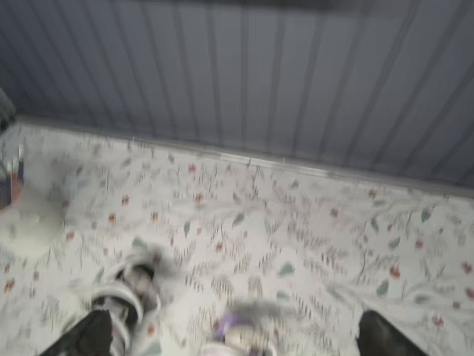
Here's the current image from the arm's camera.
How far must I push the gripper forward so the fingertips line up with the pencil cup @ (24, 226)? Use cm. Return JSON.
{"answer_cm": 25}
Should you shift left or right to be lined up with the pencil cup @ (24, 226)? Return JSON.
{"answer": "left"}
